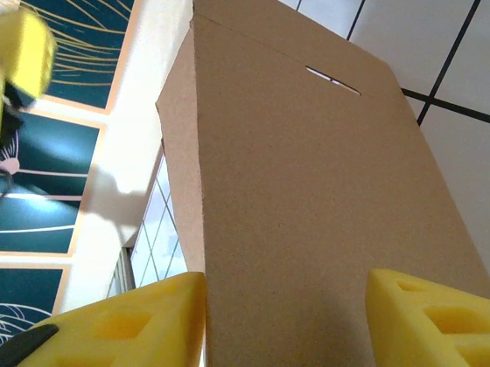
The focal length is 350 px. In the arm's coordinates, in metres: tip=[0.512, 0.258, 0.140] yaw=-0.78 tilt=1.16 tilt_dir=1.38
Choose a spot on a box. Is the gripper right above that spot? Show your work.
Box: at (305, 210)
Where the gripper would land: (286, 288)
Gap right in the picture: about -0.003 m
Gap up in the picture: about 0.023 m
Picture right, in the arm's axes = (cos(yaw), sin(yaw)) = (cos(-0.78), sin(-0.78)) = (0.711, -0.703)
Picture up, in the arm's axes = (-sin(yaw), cos(yaw)) = (0.703, 0.711)
Move = gap right * picture right + gap up * picture up = -0.003 * (0.711, -0.703) + 0.023 * (0.703, 0.711) = (0.014, 0.018) m
Target = tip + move = (0.512, 0.258) + (0.014, 0.018) = (0.526, 0.276) m
Length of the move = sqrt(0.014^2 + 0.018^2) = 0.023 m
Lined up (within 0.02 m)? 0.023 >= 0.02, so no
